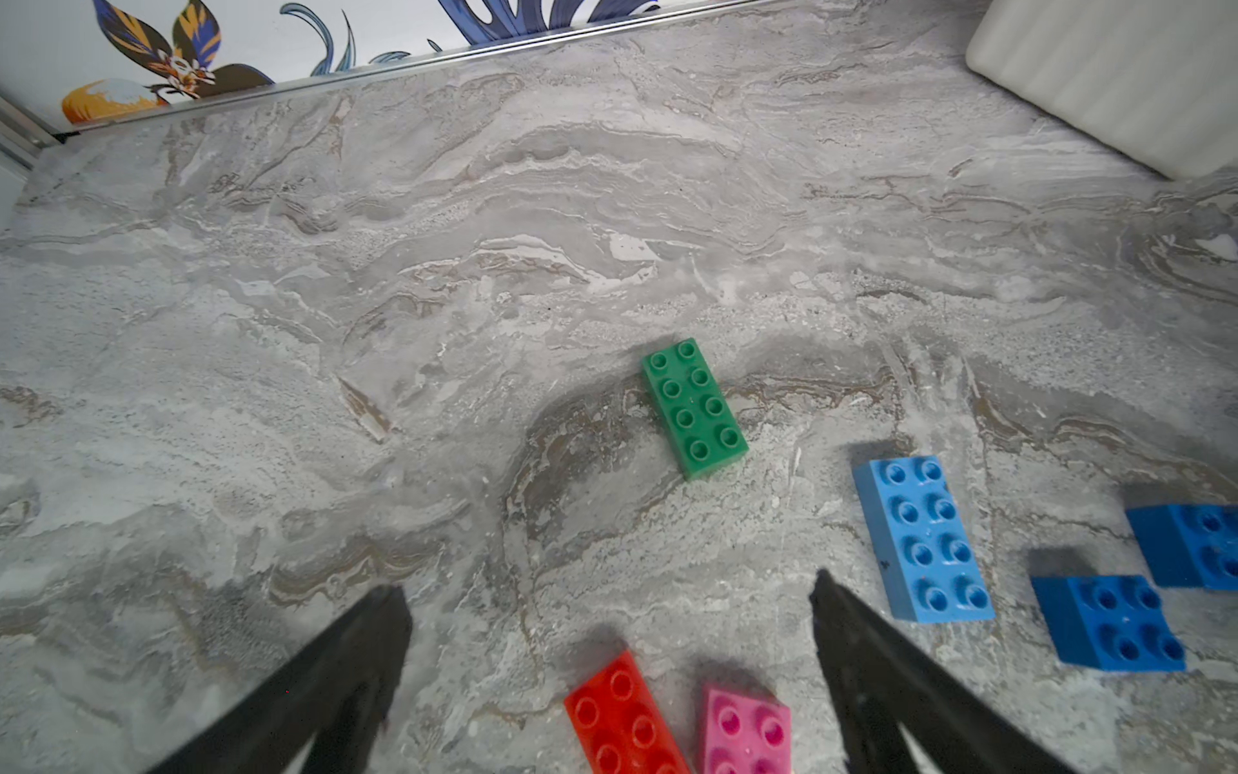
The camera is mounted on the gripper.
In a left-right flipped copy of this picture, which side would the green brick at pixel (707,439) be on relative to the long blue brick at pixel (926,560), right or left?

right

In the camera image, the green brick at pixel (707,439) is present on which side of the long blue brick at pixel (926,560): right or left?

left

